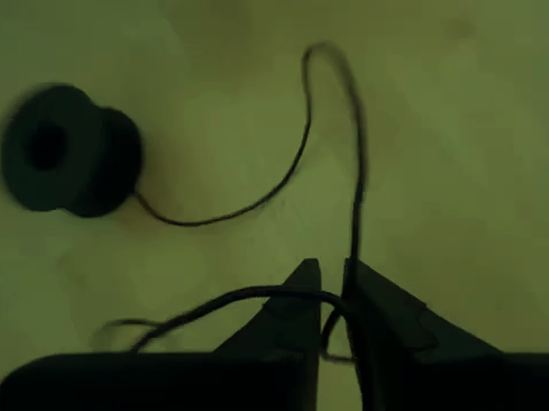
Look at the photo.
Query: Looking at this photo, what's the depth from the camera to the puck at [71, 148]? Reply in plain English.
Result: 0.185 m.
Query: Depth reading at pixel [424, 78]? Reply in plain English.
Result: I'd say 0.176 m.
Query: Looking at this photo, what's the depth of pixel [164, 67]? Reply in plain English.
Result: It's about 0.220 m away.
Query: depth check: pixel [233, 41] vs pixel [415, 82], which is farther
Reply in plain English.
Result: Farther: pixel [233, 41]
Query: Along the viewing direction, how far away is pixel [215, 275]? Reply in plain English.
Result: Its depth is about 0.192 m.
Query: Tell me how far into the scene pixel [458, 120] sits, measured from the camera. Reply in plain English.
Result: It's roughly 0.169 m from the lens.
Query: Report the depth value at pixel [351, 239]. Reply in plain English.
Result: Somewhere near 0.174 m.
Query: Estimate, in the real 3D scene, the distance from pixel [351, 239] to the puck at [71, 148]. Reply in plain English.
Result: I'd say 0.141 m.
